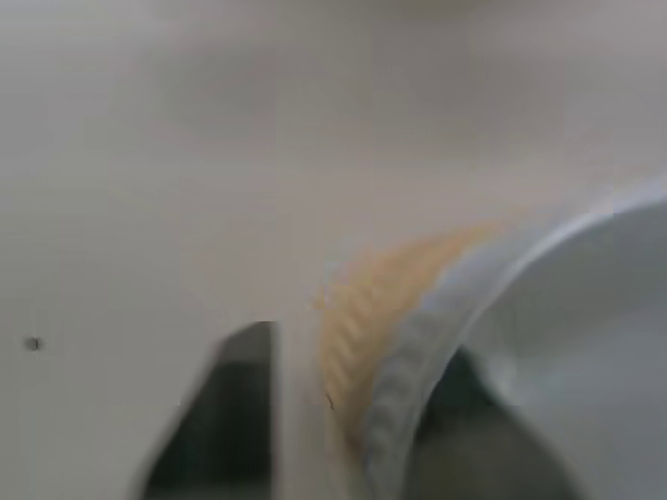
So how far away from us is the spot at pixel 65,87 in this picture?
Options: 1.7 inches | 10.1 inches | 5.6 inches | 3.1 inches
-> 5.6 inches
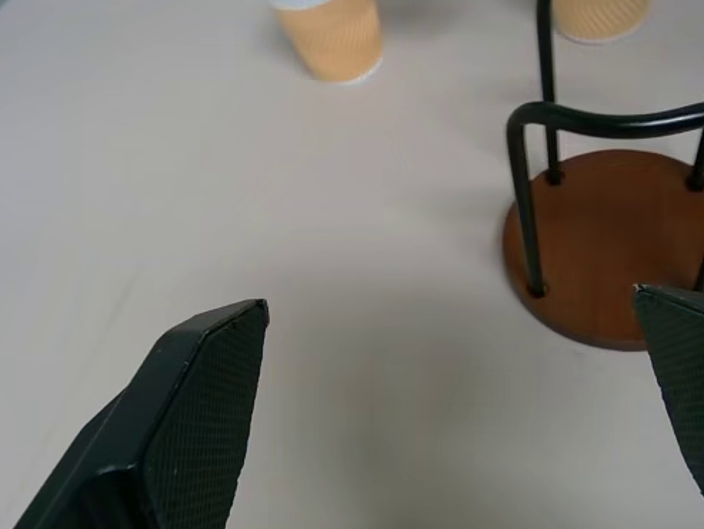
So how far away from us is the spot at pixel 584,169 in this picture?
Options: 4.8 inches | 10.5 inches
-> 10.5 inches
